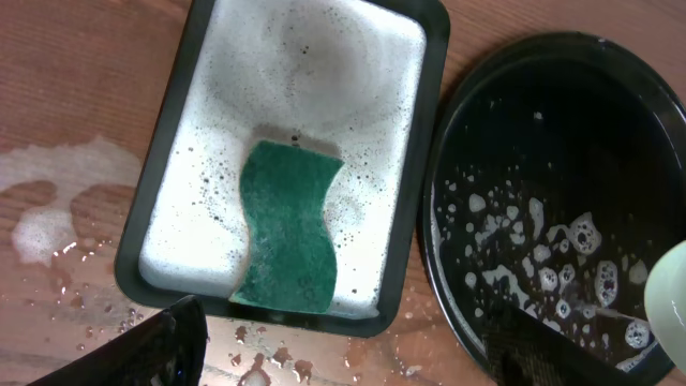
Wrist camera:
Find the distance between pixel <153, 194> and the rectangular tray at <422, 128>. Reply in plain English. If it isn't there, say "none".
Approximately 0.211m.
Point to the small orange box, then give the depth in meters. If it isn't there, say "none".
none
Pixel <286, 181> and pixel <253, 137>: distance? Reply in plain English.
The distance is about 0.045m.
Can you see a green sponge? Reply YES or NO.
YES.
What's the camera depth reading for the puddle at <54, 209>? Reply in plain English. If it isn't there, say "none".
It's roughly 0.232m from the lens.
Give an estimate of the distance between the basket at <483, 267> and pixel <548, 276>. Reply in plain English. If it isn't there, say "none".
none
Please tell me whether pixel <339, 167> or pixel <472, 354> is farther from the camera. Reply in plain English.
Pixel <472, 354> is farther.
